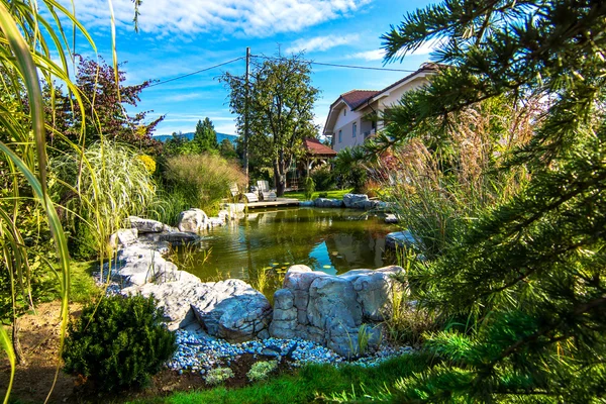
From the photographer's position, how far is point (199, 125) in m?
47.2

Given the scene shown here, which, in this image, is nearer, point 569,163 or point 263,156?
point 569,163

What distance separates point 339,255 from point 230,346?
400 cm

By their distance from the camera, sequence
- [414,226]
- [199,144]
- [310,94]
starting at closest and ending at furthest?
1. [414,226]
2. [310,94]
3. [199,144]

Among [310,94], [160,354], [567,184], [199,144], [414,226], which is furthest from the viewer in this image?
[199,144]

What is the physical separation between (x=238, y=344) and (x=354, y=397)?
274cm

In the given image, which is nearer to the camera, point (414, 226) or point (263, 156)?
point (414, 226)

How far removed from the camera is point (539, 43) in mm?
456

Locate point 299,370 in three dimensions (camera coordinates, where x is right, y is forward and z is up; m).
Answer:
(-0.03, 2.58, -1.26)

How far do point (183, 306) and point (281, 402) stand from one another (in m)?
1.85

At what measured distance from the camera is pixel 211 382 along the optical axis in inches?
97.7

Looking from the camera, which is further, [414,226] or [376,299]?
[414,226]

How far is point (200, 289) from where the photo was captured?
3812mm

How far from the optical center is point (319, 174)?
71.6ft

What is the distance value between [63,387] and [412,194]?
3.61 m

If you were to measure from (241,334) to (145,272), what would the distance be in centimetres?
214

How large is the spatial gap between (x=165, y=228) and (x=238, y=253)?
2038 mm

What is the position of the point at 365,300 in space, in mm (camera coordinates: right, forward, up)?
(593, 3295, -941)

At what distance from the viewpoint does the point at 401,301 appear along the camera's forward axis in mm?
3295

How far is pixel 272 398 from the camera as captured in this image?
2.14 meters

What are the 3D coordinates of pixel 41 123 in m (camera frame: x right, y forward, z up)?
(-0.34, 0.45, 0.10)

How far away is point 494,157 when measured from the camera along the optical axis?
3160 millimetres

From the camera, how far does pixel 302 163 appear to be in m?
27.4
